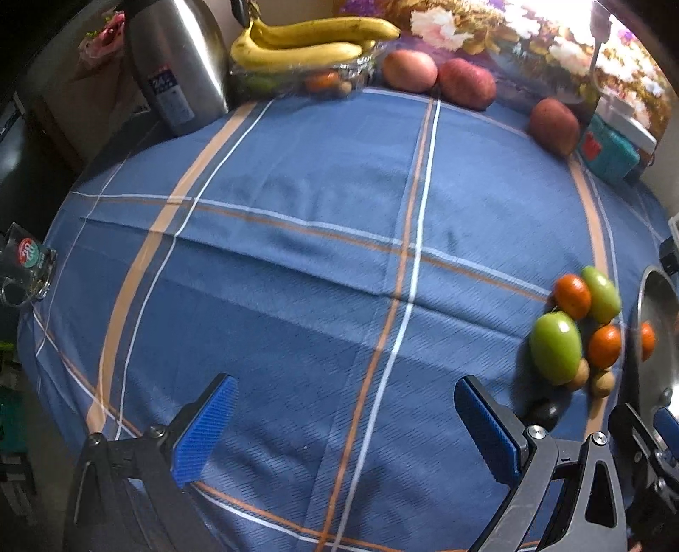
[INFO] d_depth(the surface at [418, 136], the surface at [187, 400]): 3 inches
[INFO] far object the surface at [460, 400] vs the surface at [355, 225]: The surface at [355, 225]
[INFO] straight-line distance the surface at [254, 194] to the surface at [460, 400]: 8 inches
[INFO] the surface at [211, 503] distance to camera: 5 inches
[INFO] the surface at [254, 194] depth: 8 inches
